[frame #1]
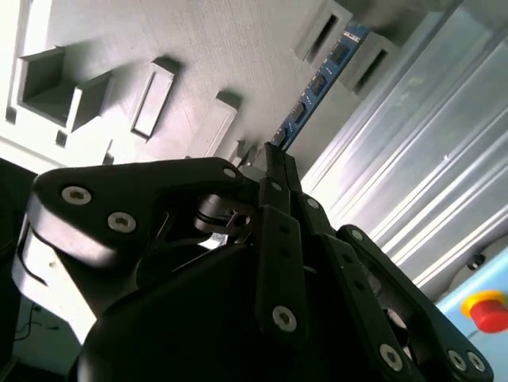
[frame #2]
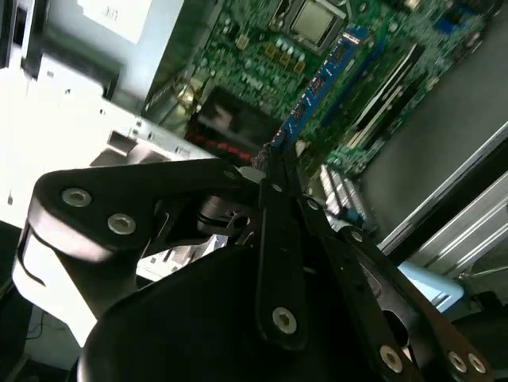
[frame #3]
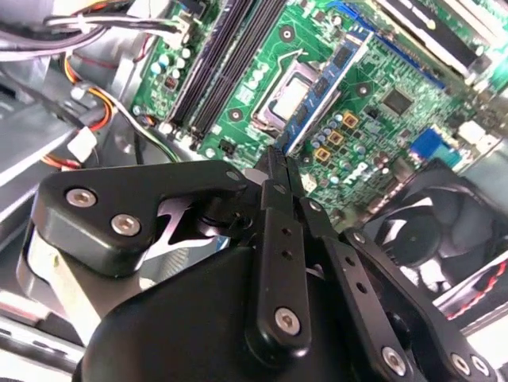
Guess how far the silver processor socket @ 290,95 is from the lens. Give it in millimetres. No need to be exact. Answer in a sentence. Measured from the camera, the silver processor socket @ 290,95 is 252mm away.
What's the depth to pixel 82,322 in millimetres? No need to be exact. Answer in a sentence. The distance between the lens and pixel 82,322 is 69mm.
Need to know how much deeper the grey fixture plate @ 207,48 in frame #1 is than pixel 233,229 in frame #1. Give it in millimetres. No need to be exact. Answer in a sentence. How much farther the grey fixture plate @ 207,48 in frame #1 is than pixel 233,229 in frame #1 from the camera: 89mm.
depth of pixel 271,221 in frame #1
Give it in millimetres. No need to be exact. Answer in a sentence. In camera coordinates, pixel 271,221 in frame #1 has a depth of 96mm.
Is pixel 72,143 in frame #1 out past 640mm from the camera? no
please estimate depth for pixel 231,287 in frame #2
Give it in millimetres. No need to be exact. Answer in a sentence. The picture puts pixel 231,287 in frame #2 at a depth of 77mm.
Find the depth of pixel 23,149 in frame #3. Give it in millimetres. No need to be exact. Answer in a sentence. In camera coordinates, pixel 23,149 in frame #3 has a depth of 174mm.
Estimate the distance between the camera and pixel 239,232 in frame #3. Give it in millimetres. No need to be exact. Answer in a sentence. Along the camera's viewing axis, pixel 239,232 in frame #3 is 114mm out.
